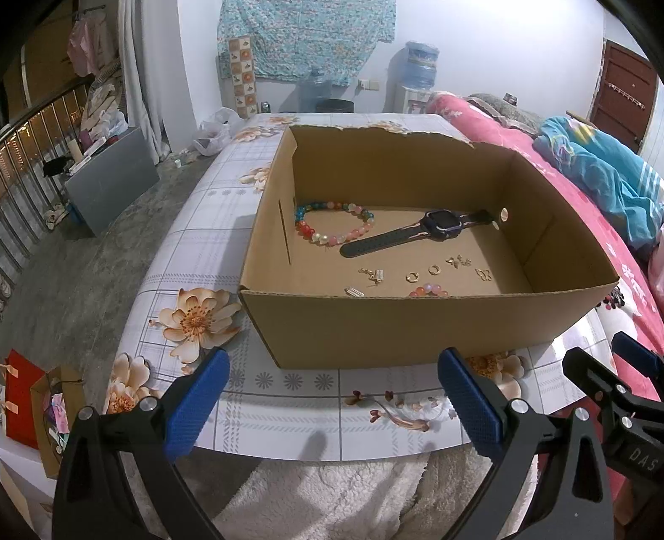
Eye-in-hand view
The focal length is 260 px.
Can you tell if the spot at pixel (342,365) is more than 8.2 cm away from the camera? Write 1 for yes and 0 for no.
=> 1
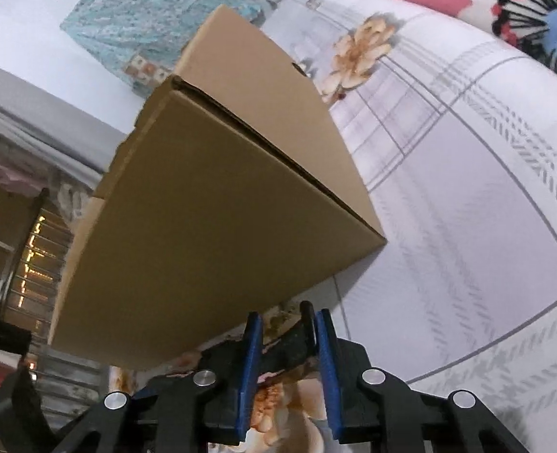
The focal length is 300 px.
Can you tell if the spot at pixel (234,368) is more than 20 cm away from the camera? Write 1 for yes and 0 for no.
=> 0
